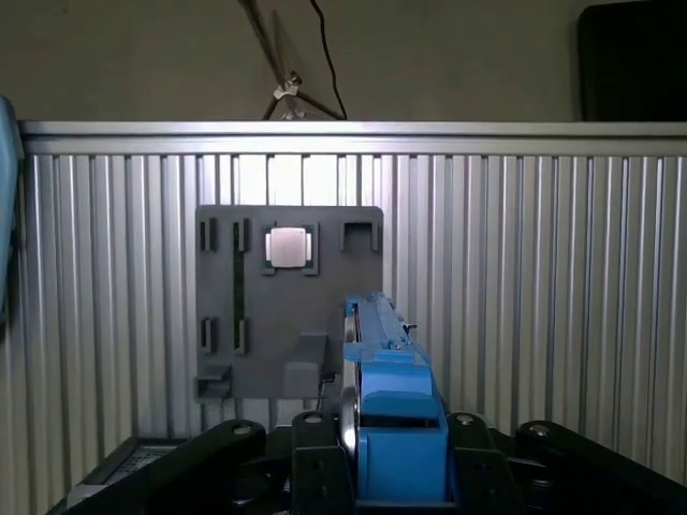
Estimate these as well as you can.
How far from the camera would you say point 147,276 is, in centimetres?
Roughly 47.2 centimetres.
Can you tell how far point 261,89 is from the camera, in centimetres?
Maybe 125.0 centimetres.
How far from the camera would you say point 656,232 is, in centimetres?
The camera is 47.6 centimetres from point 656,232.
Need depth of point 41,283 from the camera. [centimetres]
I'd estimate 47.3 centimetres.
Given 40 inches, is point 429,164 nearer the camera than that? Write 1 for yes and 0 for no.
1
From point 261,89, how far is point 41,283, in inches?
Close to 37.4 inches.
